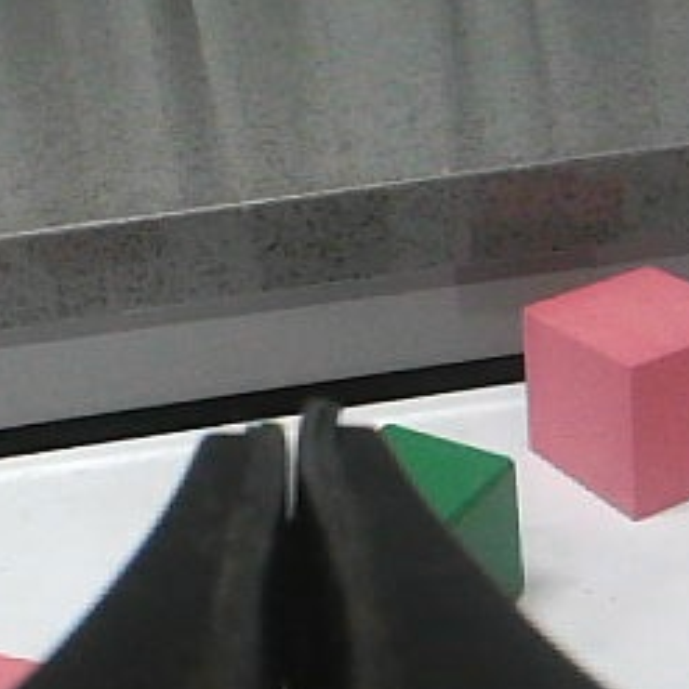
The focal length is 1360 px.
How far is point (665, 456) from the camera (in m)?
0.471
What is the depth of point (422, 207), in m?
0.541
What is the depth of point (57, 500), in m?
0.530
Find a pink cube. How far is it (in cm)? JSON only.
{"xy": [648, 366], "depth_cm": 45.6}
